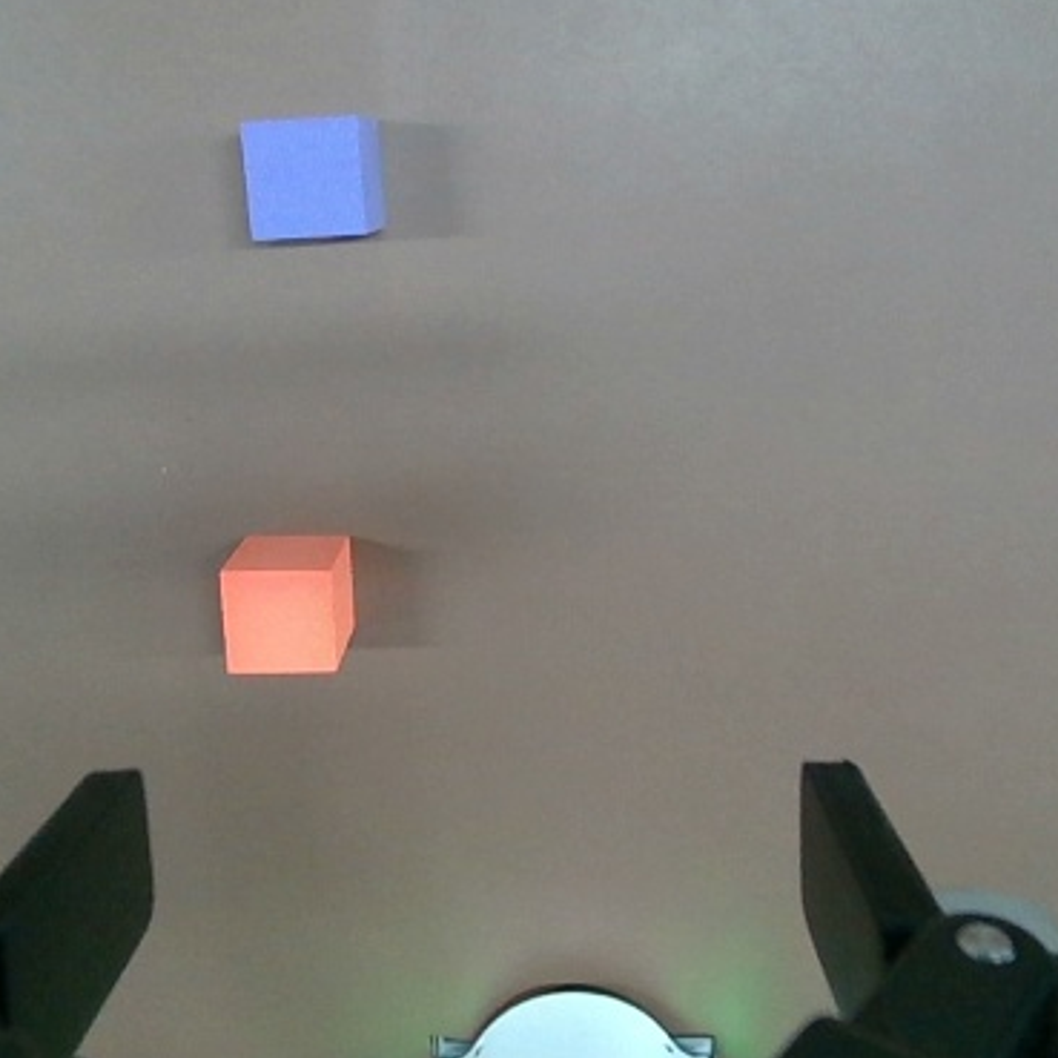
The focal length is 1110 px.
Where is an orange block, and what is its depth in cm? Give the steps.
Location: (291, 617)
Edges: (288, 537), (288, 672)
Apparent size = 672 − 537 = 135 px
Physical size ≈ 7.6 cm
Distance = focal length × physical size / apparent size = 1110 × 7.6 / 135 = 62.5 cm
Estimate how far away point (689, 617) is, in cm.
66.8
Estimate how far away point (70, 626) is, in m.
0.677
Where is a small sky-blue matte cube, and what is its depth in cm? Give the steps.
Location: (308, 167)
Edges: (247, 183), (378, 174)
Apparent size = √((378 − 247)² + (183 − 174)²) = 131 px
Physical size ≈ 6.6 cm
Distance = focal length × physical size / apparent size = 1110 × 6.6 / 131 = 55.9 cm
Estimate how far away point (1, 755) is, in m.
0.695
